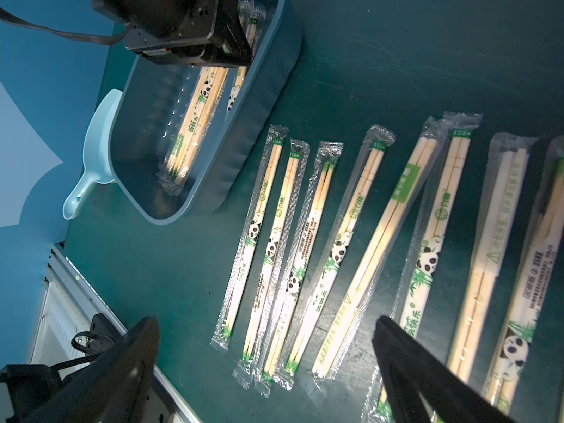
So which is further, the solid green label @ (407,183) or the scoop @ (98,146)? scoop
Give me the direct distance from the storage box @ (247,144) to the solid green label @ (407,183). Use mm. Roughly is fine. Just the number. 143
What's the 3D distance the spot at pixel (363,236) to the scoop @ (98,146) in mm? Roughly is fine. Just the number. 430
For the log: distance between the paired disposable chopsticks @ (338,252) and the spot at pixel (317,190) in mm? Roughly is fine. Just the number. 54
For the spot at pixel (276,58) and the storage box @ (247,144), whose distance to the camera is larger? storage box @ (247,144)
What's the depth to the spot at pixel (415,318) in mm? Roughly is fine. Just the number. 183
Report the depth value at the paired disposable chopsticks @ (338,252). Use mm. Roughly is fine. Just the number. 211
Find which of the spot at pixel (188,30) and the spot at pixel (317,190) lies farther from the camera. spot at pixel (317,190)
